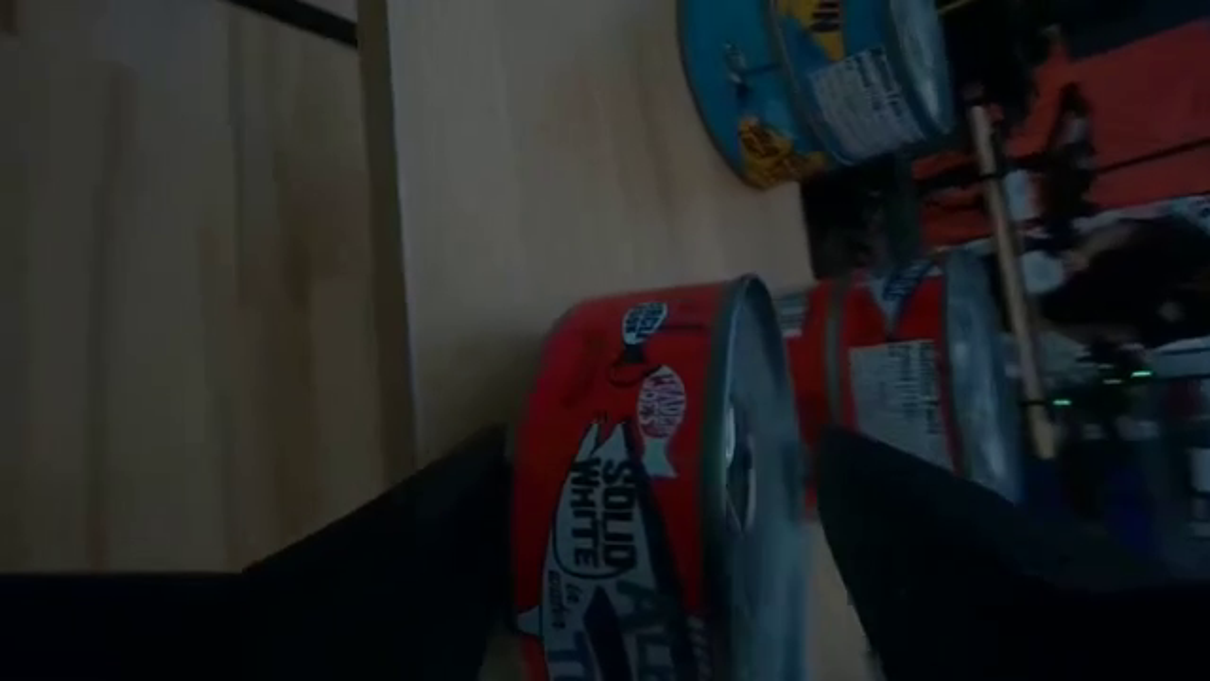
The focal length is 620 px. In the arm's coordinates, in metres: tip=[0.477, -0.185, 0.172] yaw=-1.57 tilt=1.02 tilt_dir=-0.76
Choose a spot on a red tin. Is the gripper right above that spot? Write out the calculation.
Red tin: pixel (634, 496)
Spot straight below the gripper: (274, 489)
Gap right in the image ≈ -0.022 m (as if seen from straight overhead; perspective puts the point's pixel right of the landing spot)
Gap up in the image ≈ -0.010 m
Image right, in the arm's axes = (cos(yaw), sin(yaw)) = (cos(-1.57), sin(-1.57)) = (0.001, -1.000)
Image up, in the arm's axes = (-sin(yaw), cos(yaw)) = (1.000, 0.001)
Move = gap right · image right + gap up · image up = -0.022 · (0.001, -1.000) + (-0.010) · (1.000, 0.001) = (-0.010, 0.022) m
Target = tip + move = (0.477, -0.185) + (-0.010, 0.022) = (0.467, -0.163) m
Distance to move = √((-0.010)² + 0.022²) = 0.024 m
Lined up (within 0.02 m)? 0.024 ≥ 0.02, so no
